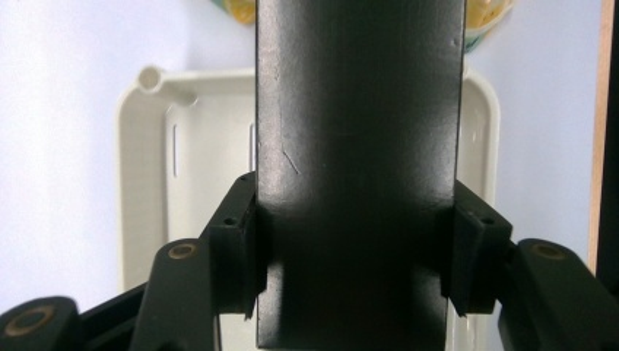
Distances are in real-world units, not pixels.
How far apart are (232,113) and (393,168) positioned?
15.4 centimetres

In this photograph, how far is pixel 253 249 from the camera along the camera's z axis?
0.265 feet

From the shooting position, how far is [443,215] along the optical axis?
0.080 meters

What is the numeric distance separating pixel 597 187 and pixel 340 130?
0.621 feet

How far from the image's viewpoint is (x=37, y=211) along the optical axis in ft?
0.789

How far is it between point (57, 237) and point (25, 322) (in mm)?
237

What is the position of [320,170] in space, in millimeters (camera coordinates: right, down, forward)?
(3, -1, 80)

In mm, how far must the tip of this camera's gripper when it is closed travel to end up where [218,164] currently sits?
123

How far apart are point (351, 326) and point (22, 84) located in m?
0.293

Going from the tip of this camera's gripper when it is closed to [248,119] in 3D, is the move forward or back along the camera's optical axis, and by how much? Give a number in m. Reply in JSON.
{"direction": "forward", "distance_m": 0.094}

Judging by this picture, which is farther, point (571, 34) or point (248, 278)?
point (571, 34)

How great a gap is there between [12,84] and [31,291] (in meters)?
0.160

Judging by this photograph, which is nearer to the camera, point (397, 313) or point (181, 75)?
point (397, 313)

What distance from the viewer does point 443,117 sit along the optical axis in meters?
0.078

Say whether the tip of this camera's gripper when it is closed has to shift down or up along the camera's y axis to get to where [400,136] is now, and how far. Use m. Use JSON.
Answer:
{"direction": "up", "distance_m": 0.017}

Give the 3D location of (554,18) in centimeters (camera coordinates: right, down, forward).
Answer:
(13.9, -9.0, 17.9)

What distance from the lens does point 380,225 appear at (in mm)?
80

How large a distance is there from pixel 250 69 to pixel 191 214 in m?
0.109

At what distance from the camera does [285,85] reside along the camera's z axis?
7.9cm

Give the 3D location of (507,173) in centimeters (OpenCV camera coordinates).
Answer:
(11.7, -0.1, 18.7)

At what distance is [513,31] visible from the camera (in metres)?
0.183

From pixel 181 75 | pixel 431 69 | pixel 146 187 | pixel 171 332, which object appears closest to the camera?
pixel 171 332

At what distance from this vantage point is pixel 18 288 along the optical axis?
24.8cm

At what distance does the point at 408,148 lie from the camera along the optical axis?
78 millimetres

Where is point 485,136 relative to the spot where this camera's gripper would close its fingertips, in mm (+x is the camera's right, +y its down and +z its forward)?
(78, -27, 45)

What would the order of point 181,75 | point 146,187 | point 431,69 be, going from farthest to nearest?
point 146,187 > point 181,75 > point 431,69

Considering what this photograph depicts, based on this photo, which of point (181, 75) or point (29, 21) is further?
point (29, 21)
